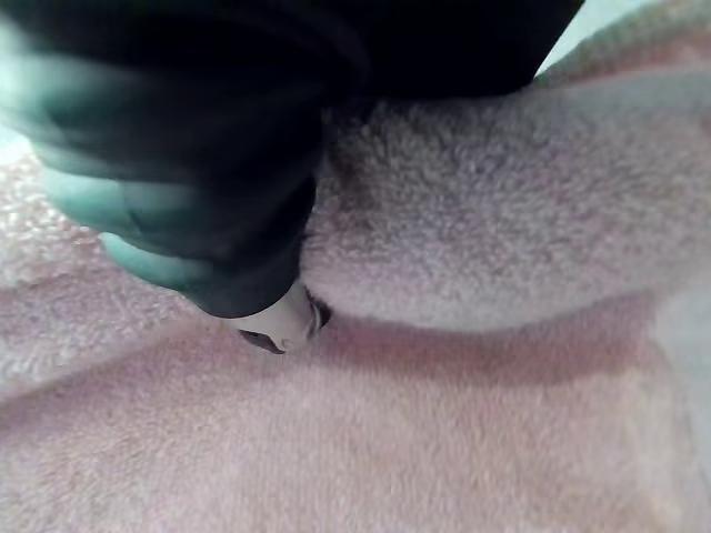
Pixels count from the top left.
Where along the depth axis is point column 204, row 440, counting from the camera, in inches?
roughly 4.4 in
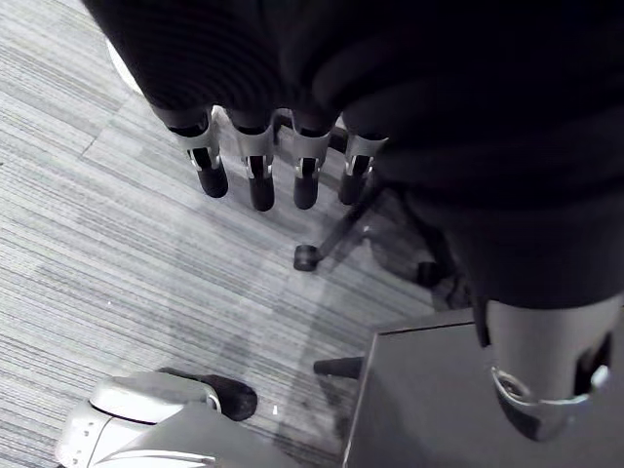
Where along the depth axis is the floor located at column 117, row 254, counting from the camera, in inches?
roughly 21.6 in
